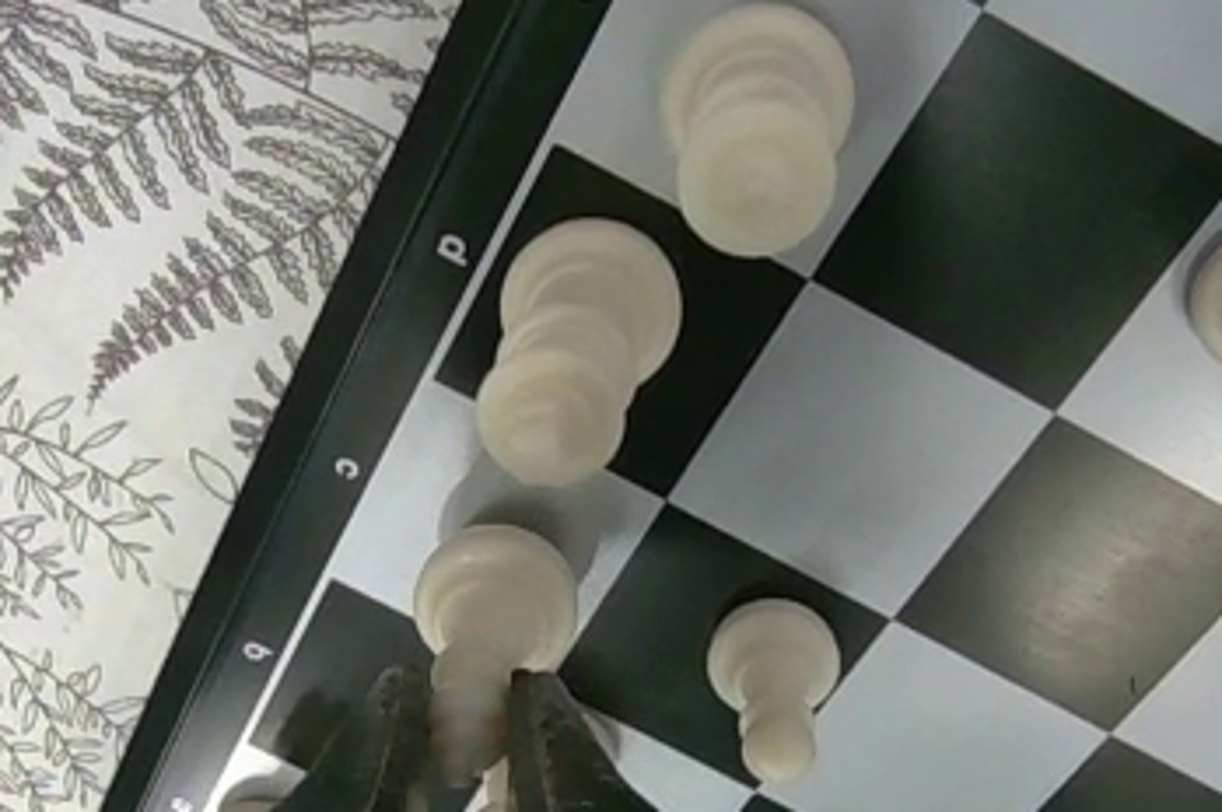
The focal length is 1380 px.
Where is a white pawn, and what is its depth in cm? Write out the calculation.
Location: (779, 659)
Edge pixels: (716, 691), (831, 691)
Apparent size = 831 - 716 = 115 px
True size ≈ 1.4 cm
Distance = focal length · true size / apparent size = 1380 · 1.4 / 115 = 16.8 cm
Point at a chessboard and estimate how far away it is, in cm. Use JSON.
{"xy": [1213, 649], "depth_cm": 16.2}
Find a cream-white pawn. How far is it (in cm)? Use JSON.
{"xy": [498, 589], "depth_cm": 16.1}
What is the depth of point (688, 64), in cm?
13.8
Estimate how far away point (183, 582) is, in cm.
20.3
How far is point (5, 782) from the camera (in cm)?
22.9
